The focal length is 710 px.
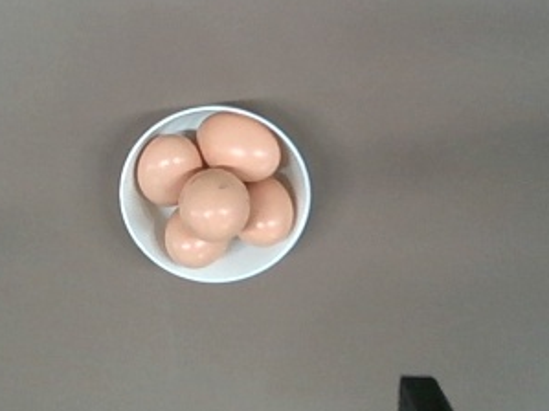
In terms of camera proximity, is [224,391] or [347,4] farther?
[224,391]

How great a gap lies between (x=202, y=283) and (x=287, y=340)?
78 millimetres

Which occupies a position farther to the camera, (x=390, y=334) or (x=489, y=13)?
(x=390, y=334)

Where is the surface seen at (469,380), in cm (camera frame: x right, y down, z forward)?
(14.8, 13.2, 56.4)

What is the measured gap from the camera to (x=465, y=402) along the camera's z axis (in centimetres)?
57.2

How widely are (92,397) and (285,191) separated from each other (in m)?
0.235

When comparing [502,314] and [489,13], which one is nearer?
[489,13]

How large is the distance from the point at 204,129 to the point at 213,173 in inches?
1.40

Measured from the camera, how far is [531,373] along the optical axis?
1.850ft

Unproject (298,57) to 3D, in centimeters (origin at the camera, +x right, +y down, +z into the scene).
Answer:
(1.5, -9.6, 45.7)

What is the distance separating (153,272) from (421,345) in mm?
208

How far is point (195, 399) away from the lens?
0.560 m

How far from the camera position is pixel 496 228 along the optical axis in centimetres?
51.4

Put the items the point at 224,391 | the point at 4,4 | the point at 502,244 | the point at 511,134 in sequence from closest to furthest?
the point at 4,4, the point at 511,134, the point at 502,244, the point at 224,391

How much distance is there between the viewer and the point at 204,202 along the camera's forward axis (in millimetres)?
409

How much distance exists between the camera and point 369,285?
527 mm

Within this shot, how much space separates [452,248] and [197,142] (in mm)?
199

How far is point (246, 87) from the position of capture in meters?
0.464

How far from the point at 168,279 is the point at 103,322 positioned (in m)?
0.060

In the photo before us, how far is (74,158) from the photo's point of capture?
47.7 cm

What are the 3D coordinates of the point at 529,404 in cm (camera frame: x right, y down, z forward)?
(19.7, 15.3, 57.5)

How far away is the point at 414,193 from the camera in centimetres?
50.0

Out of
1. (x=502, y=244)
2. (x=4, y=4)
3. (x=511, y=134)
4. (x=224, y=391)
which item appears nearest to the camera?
(x=4, y=4)
